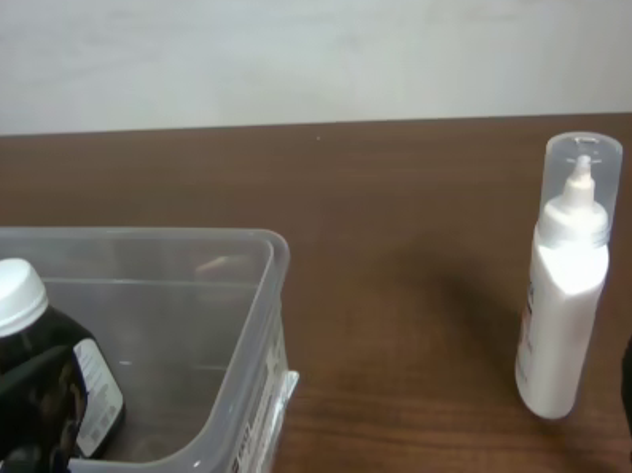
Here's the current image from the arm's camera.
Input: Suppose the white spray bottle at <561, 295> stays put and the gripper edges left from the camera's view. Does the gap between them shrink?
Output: no
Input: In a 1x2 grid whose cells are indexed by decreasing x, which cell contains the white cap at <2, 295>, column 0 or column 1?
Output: column 1
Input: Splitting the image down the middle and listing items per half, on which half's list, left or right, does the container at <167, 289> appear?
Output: left
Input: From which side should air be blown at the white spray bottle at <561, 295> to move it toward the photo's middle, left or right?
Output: right
